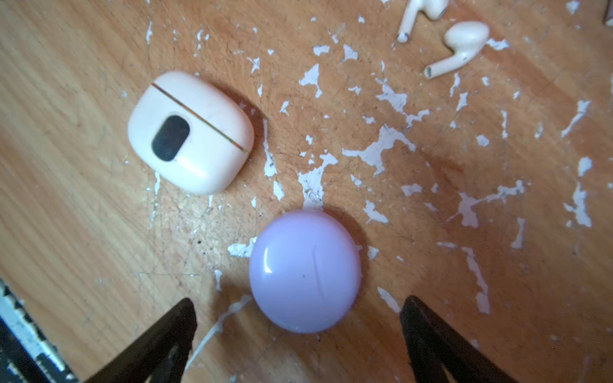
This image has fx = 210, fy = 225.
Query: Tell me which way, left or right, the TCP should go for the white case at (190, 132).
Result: left
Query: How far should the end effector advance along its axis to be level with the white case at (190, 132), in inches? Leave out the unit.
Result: 1.1
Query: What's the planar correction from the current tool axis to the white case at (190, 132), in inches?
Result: left 1.7, up 2.6
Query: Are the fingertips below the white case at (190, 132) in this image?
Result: yes
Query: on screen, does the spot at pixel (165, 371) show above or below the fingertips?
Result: below
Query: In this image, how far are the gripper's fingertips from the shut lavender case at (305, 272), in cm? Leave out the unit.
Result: 1.6
